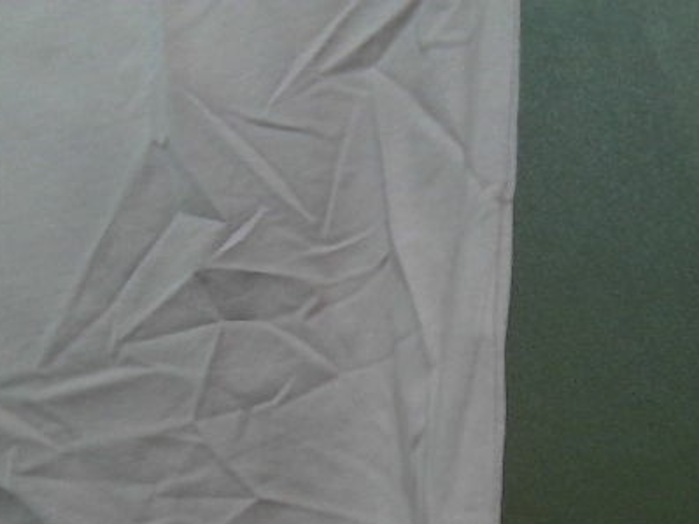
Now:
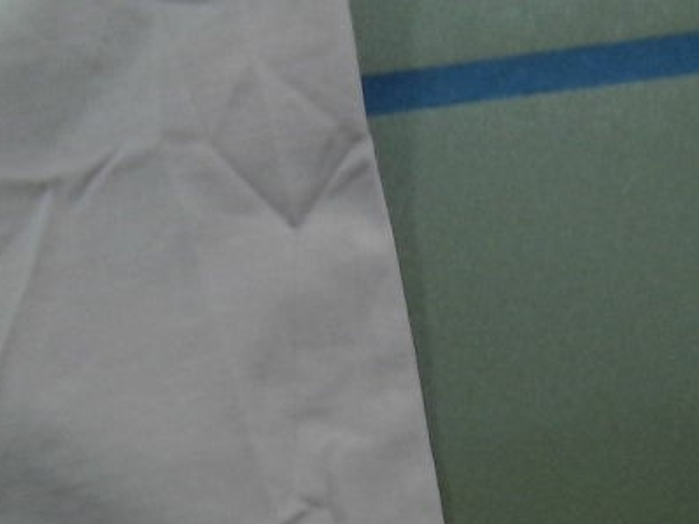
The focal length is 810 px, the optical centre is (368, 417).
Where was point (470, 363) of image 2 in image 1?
out of view
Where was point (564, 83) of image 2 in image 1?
out of view
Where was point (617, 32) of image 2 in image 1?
out of view
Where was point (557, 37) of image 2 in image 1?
out of view
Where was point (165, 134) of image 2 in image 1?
out of view
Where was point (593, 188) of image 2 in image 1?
out of view
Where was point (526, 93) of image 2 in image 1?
out of view
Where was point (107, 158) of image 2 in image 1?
out of view
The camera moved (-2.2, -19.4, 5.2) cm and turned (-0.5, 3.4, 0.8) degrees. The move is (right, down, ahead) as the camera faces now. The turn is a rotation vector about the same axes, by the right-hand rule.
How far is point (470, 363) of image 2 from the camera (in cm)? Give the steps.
In image 1: out of view, so can't triangulate
Estimated depth ≈ 18.2 cm
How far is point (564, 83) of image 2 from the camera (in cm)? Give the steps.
In image 1: out of view, so can't triangulate
Estimated depth ≈ 18.5 cm
